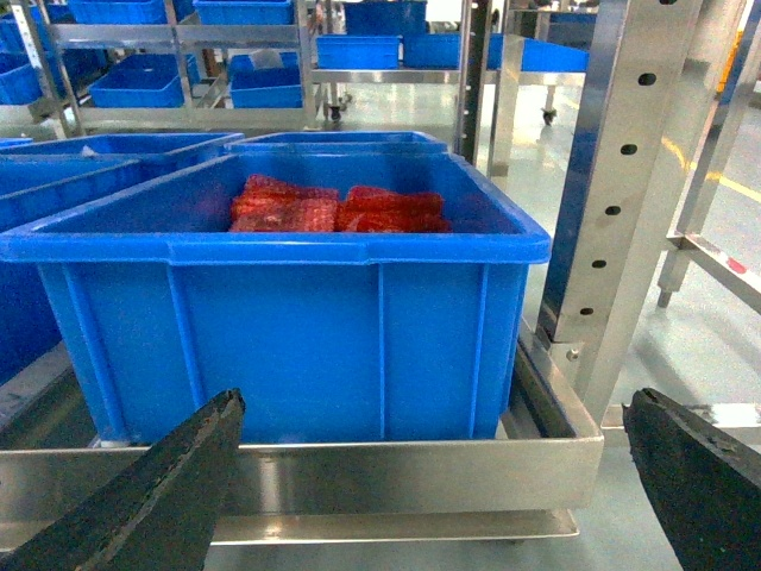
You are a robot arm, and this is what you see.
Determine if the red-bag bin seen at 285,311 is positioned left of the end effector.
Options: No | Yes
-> Yes
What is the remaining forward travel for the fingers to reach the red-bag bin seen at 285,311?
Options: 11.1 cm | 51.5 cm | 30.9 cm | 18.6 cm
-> 18.6 cm
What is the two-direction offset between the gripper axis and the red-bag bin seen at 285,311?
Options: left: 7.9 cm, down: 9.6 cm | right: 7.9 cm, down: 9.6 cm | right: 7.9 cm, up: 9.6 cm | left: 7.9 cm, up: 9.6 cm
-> left: 7.9 cm, down: 9.6 cm
